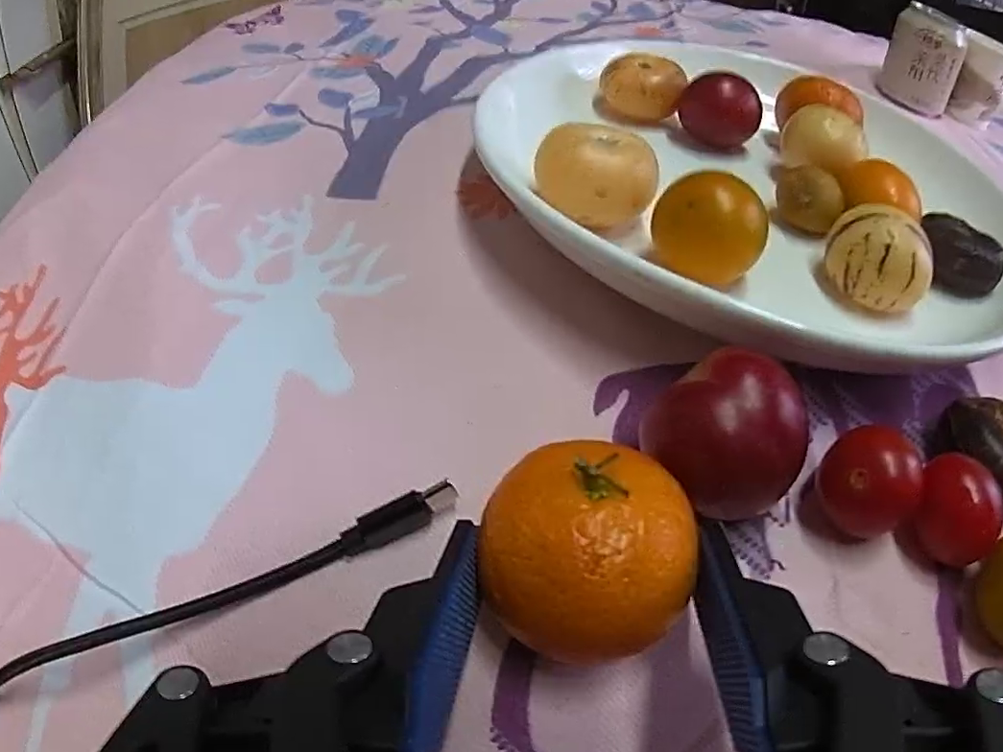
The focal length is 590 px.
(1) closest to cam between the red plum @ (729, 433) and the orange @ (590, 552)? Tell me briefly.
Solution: Looks like the orange.
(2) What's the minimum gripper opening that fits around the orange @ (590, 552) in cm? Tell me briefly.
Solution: Looks like 4.1 cm.
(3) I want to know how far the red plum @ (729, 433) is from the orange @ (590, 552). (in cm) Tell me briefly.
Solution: Roughly 4.3 cm.
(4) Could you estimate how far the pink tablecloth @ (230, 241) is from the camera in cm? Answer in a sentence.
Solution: The camera is 19.4 cm from the pink tablecloth @ (230, 241).
